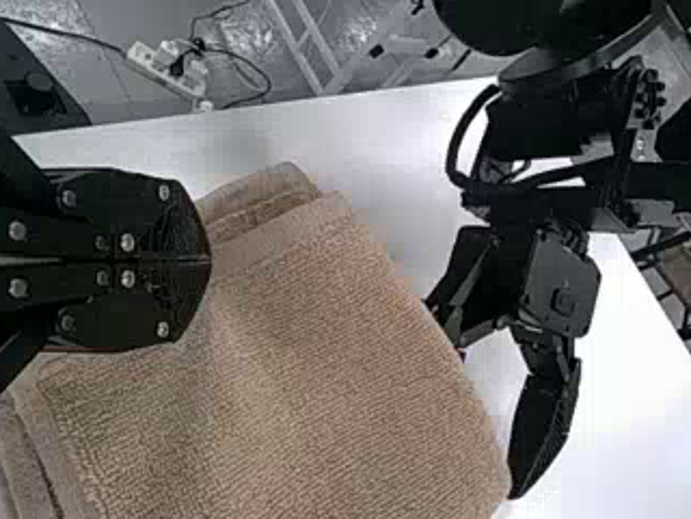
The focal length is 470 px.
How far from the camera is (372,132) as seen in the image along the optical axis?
0.390m

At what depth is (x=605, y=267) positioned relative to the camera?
0.544 m

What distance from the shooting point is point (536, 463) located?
0.287 m

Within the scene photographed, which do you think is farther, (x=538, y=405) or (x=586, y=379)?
(x=586, y=379)

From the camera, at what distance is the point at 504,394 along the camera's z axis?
35.3 centimetres

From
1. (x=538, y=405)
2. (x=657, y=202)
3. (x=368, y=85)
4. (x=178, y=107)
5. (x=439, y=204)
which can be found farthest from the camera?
(x=368, y=85)

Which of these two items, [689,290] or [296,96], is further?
[689,290]

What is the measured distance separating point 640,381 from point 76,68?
131.5 centimetres

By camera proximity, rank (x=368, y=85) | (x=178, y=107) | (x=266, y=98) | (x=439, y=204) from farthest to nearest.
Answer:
(x=368, y=85), (x=266, y=98), (x=178, y=107), (x=439, y=204)

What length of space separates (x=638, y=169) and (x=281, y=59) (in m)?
1.538

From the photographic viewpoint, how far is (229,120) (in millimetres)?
309

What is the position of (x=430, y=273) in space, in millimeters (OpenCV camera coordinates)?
(66, 11, 361)

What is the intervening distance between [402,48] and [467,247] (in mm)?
1224

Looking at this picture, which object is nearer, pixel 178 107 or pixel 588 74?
pixel 588 74

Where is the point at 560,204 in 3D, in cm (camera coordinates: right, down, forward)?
(11.7, -3.0, 24.8)

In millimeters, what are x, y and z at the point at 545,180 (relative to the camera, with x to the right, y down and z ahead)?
(113, -45, 260)

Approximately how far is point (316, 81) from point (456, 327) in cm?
136.2

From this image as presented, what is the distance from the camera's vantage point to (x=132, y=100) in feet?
3.982

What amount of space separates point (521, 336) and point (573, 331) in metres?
0.031

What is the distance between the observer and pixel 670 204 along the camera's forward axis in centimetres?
20.7

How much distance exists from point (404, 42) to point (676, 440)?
116.1cm

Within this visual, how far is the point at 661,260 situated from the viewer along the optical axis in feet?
6.008

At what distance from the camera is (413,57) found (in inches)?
56.38
